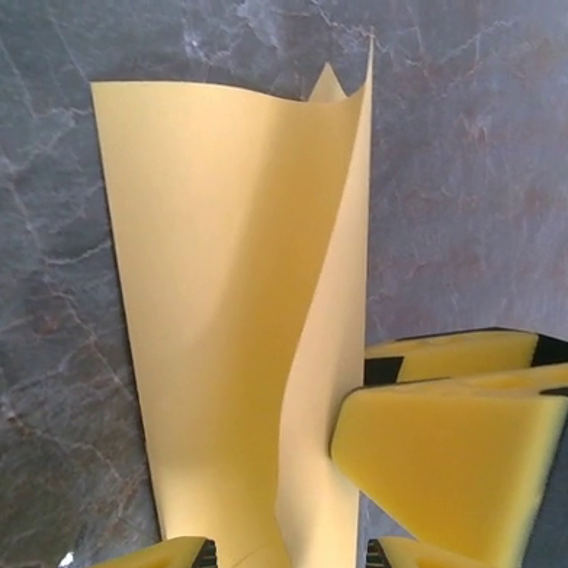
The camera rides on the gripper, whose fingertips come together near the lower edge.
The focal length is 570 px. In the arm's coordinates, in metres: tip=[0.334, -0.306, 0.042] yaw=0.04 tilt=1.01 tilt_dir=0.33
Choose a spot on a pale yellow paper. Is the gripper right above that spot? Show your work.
Pale yellow paper: pixel (237, 188)
Going straight down, the gripper lands at: (171, 517)
Error right in the image ≈ 0.021 m
Error up in the image ≈ 0.061 m
Image right, in the arm's axes = (cos(yaw), sin(yaw)) = (cos(0.04), sin(0.04)) = (0.999, 0.040)
Image up, in the arm's axes = (-sin(yaw), cos(yaw)) = (-0.040, 0.999)
Move = error right · image right + error up · image up = 0.021 · (0.999, 0.040) + 0.061 · (-0.040, 0.999) = (0.019, 0.062) m
New position = tip + move = (0.334, -0.306) + (0.019, 0.062) = (0.353, -0.244) m
Distance to move = √(0.019² + 0.062²) = 0.065 m
Lined up (within 0.02 m)? 0.065 ≥ 0.02, so no
